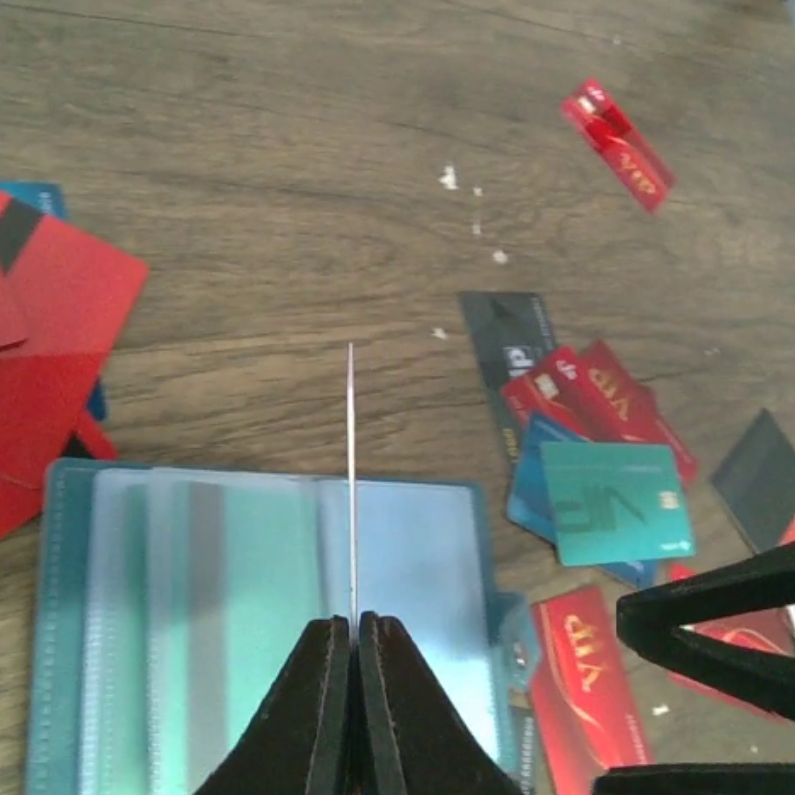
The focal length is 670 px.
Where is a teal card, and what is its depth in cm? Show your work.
Pixel: (613, 492)
Edges: (613, 445), (623, 561)
Apparent span = √((623 − 613)² + (561 − 445)²) = 116 px
True span ≈ 5.3 cm
Depth = focal length × true span / apparent span = 670 × 5.3 / 116 = 30.6 cm
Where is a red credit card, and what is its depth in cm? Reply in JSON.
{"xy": [588, 715], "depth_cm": 26.2}
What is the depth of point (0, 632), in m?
0.18
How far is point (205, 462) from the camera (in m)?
0.22
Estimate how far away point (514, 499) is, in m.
0.28
